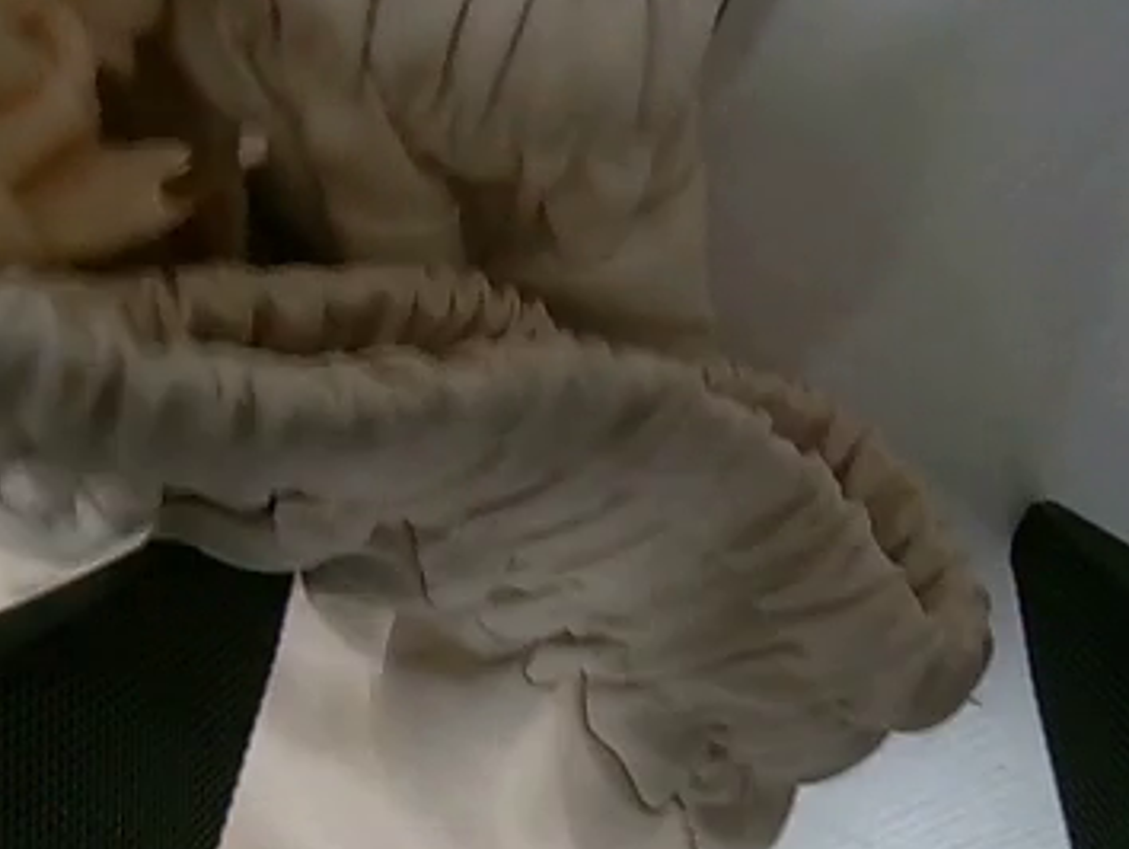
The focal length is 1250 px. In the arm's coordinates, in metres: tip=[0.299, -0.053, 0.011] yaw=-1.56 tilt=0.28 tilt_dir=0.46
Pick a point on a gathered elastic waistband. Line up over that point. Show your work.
Gathered elastic waistband: at (479, 432)
Where the gripper would land: (649, 525)
Error right in the picture: about -0.009 m
Error up in the picture: about 0.037 m
Picture right, in the arm's axes = (cos(yaw), sin(yaw)) = (cos(-1.56), sin(-1.56)) = (0.011, -1.000)
Picture up, in the arm's axes = (-sin(yaw), cos(yaw)) = (1.000, 0.011)
Move = error right * picture right + error up * picture up = -0.009 * (0.011, -1.000) + 0.037 * (1.000, 0.011) = (0.037, 0.009) m
New position = tip + move = (0.299, -0.053) + (0.037, 0.009) = (0.336, -0.044) m
Length of the move = sqrt(0.037^2 + 0.009^2) = 0.038 m
Lined up before the move (within 0.02 m)? 0.038 >= 0.02, so no
